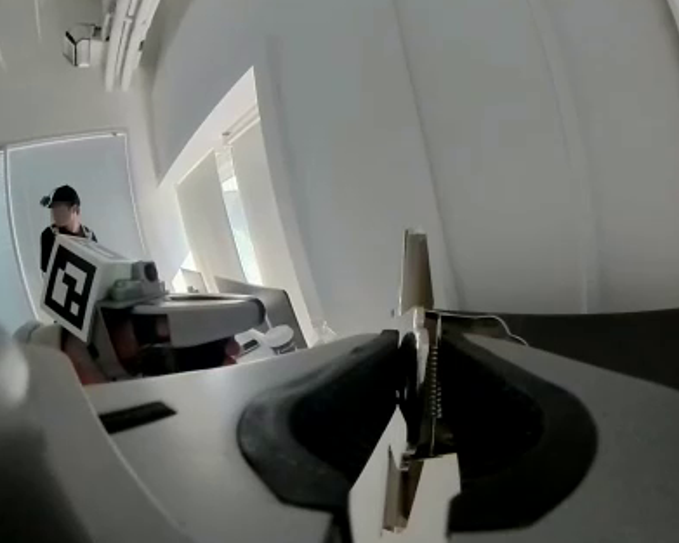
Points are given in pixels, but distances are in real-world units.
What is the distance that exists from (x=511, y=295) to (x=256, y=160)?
1243mm

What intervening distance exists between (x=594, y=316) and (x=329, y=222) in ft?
2.184

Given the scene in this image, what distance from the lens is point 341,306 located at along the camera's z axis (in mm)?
872

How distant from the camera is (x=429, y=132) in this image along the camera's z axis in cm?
45.3

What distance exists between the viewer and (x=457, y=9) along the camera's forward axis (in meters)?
0.300

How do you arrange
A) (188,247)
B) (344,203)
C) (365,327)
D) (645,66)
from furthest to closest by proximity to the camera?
(188,247) → (365,327) → (344,203) → (645,66)

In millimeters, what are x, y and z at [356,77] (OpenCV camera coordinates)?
(17, -453, 518)

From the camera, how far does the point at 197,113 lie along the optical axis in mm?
1257

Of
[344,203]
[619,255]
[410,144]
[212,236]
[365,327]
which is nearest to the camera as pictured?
[619,255]

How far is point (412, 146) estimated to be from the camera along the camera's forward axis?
0.493 metres

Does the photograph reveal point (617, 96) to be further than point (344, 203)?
No

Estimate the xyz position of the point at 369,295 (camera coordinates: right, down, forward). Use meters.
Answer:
(0.081, 0.070, 0.760)

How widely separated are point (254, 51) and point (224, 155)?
825 millimetres

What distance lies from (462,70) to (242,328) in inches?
20.77

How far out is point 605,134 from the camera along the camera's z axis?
9.24 inches

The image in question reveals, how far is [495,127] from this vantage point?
359 mm

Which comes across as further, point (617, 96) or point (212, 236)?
point (212, 236)

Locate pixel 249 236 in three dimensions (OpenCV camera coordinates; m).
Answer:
(-0.525, -0.185, 1.558)

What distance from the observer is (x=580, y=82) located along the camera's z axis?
224 millimetres

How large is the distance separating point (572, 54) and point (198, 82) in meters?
1.632

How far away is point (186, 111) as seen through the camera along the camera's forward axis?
1378 millimetres

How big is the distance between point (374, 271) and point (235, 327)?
19.80 inches
